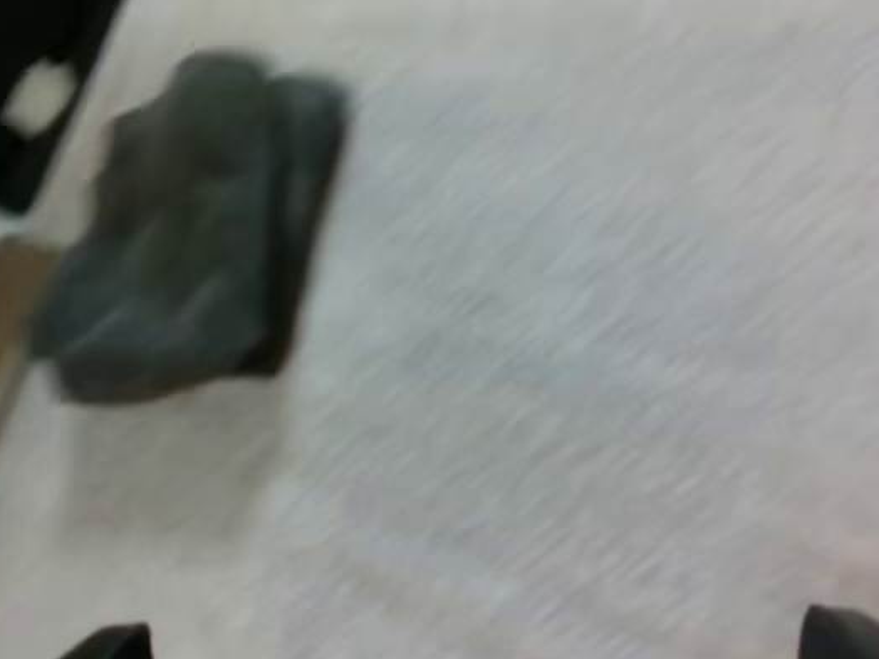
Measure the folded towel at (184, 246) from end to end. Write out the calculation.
Physical size ≈ 18.5 cm
Edge pixels: (144, 400), (236, 52)
Size in pixels = sqrt((236 - 144)^2 + (400 - 52)^2) = 360 px
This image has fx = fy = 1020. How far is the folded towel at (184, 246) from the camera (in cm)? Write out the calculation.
Depth = focal length * physical size / size in pixels = 1020 * 18.5 / 360 = 52.4 cm
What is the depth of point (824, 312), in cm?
35.1
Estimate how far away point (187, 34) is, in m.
0.631
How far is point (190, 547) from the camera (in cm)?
49.9
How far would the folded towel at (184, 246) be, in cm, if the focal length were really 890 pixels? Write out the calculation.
Depth = focal length * physical size / size in pixels = 890 * 18.5 / 360 = 45.7 cm
